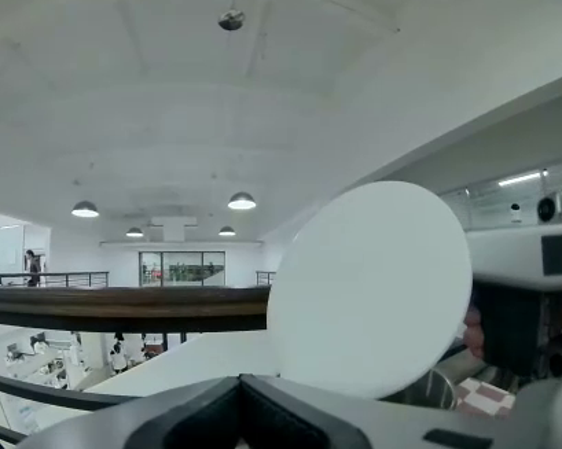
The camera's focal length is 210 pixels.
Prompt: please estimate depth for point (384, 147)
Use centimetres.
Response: 232.5

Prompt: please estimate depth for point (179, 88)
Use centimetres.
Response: 257.4

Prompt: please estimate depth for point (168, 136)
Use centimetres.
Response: 326.8

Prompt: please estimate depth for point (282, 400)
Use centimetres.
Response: 6.6

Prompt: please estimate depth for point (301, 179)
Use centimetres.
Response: 421.9

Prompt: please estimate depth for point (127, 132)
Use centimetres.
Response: 289.9

